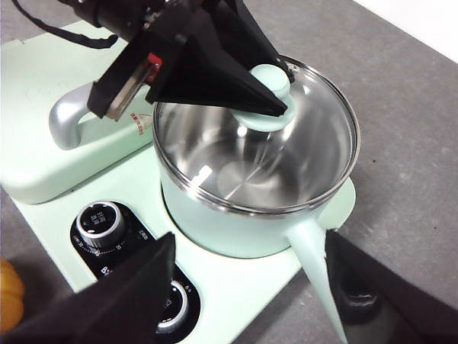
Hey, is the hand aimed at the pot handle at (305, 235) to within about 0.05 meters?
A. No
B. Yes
A
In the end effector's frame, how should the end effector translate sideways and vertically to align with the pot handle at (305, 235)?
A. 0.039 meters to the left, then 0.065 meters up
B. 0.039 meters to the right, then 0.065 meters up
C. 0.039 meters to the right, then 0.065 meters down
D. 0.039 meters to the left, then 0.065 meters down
C
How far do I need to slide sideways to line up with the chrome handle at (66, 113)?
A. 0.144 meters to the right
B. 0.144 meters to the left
B
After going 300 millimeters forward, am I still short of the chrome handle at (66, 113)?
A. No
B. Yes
A
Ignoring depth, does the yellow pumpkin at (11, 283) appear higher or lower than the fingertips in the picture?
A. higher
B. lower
B
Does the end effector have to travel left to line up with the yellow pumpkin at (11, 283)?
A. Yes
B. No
A
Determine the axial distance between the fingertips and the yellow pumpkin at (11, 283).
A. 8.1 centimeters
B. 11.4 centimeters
B
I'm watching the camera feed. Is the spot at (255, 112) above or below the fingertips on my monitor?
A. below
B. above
B
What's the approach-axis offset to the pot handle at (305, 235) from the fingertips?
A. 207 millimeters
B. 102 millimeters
B
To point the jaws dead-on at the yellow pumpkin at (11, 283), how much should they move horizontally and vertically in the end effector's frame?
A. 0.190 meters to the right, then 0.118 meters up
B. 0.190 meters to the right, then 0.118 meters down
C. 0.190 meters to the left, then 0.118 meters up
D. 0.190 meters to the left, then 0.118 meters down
D
